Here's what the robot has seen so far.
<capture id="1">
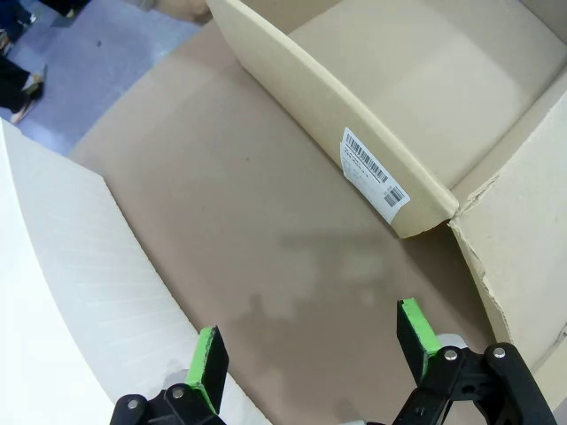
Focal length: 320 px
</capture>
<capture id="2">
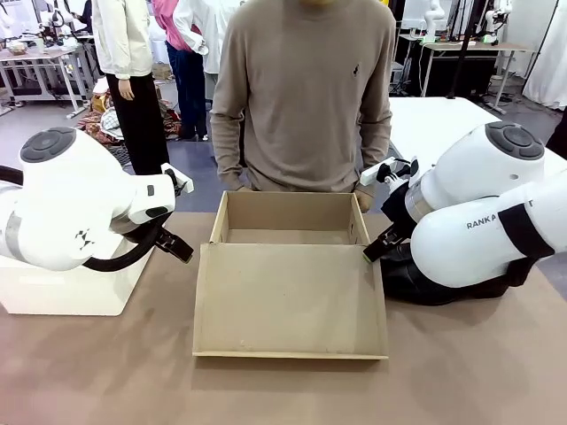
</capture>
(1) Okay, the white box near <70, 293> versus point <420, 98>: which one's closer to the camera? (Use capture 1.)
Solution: white box near <70, 293>
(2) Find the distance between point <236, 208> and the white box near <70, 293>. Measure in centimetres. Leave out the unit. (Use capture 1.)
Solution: 15
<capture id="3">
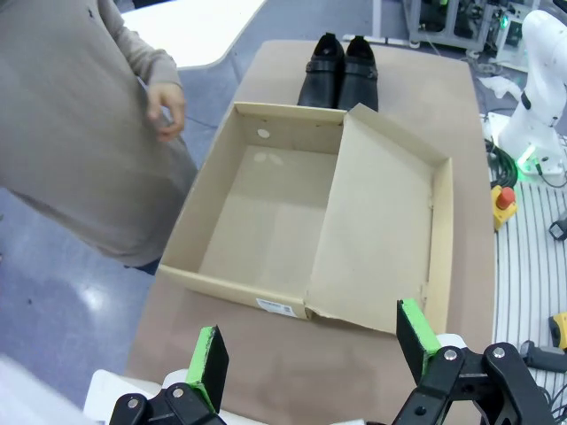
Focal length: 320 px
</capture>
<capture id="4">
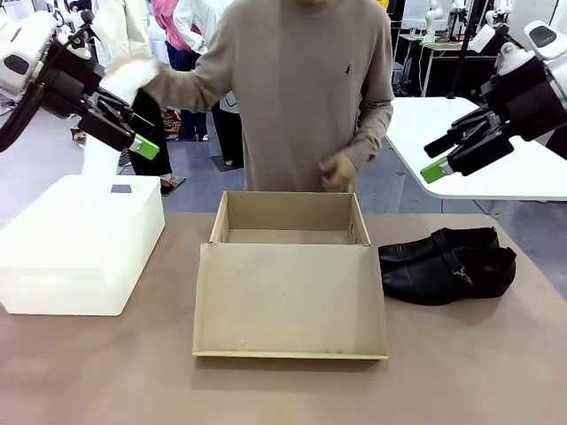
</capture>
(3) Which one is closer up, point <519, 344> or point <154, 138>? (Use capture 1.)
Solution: point <519, 344>
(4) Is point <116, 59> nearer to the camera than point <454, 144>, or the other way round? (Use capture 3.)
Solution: point <116, 59>
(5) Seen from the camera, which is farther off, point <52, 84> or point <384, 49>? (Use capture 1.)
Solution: point <52, 84>
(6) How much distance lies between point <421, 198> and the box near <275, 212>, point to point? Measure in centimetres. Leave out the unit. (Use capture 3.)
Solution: 27
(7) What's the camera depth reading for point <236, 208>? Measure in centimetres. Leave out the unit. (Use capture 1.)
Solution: 27
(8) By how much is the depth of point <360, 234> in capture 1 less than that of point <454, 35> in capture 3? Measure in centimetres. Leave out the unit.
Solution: 163
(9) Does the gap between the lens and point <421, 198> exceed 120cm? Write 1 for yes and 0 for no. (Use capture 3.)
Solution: 0
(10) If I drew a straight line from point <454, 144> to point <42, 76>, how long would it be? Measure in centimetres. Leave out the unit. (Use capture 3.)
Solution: 76
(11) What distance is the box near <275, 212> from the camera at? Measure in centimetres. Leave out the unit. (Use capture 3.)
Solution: 59
